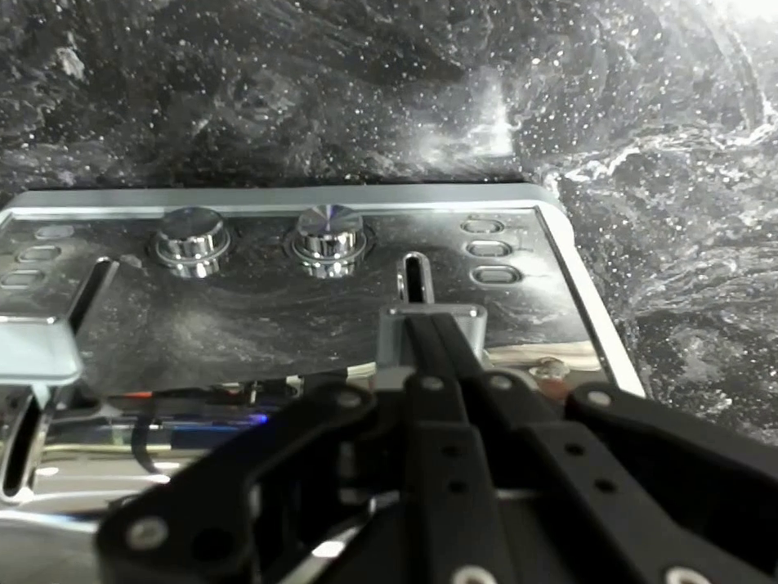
**Question:** To get the knob @ x=331, y=235 over to the button @ x=37, y=253, would it have to go right or left in the image?
**Answer:** Left

**Question:** Would the knob @ x=331, y=235 be narrow enough for fingers opened to 40mm? Return a boolean.
**Answer:** True

